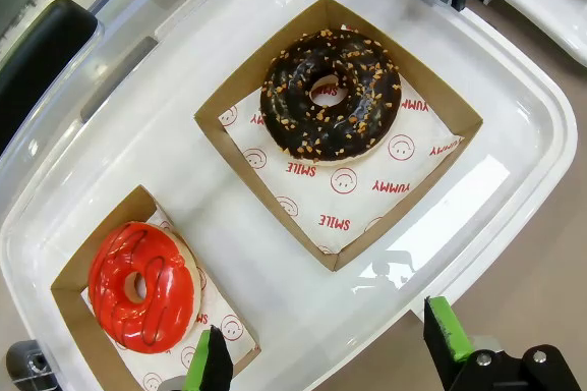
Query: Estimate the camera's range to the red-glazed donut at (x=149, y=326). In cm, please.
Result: 22.9
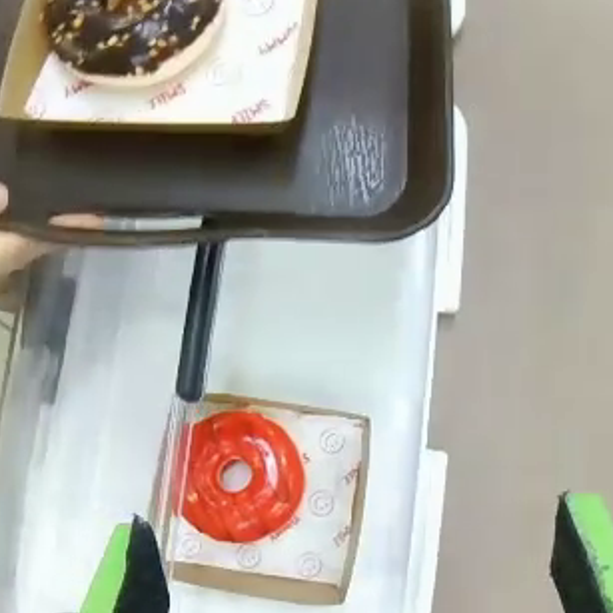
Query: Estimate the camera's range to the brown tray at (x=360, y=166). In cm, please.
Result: 33.1
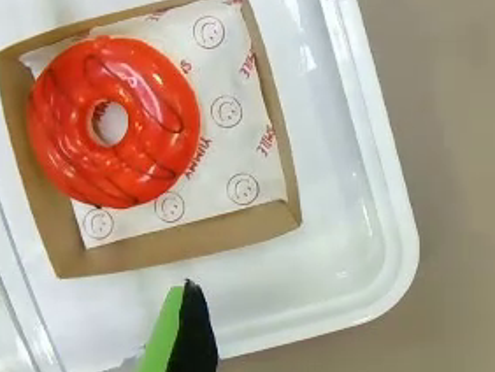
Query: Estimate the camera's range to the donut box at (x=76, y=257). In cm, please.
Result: 33.7
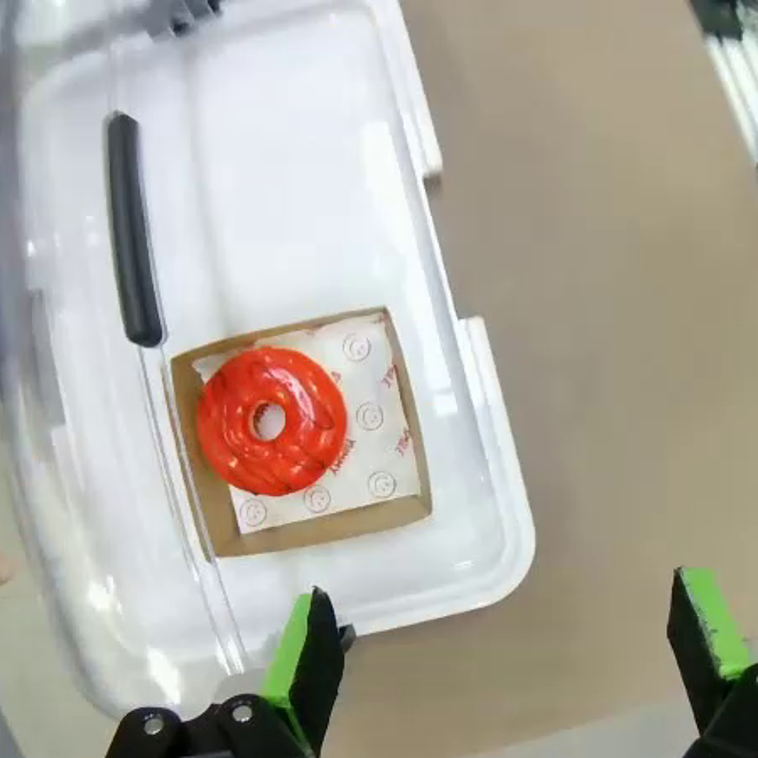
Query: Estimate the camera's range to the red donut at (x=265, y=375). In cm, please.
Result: 35.2
